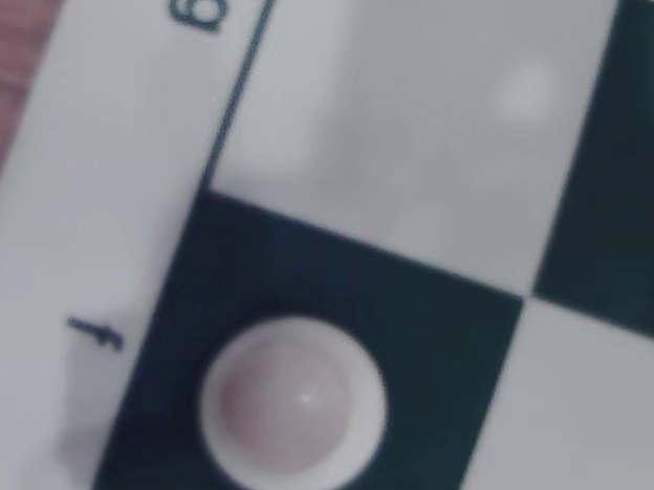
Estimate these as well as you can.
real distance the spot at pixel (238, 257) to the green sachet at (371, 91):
Green sachet not found
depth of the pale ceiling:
Not found
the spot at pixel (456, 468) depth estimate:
14cm
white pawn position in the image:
(291, 408)
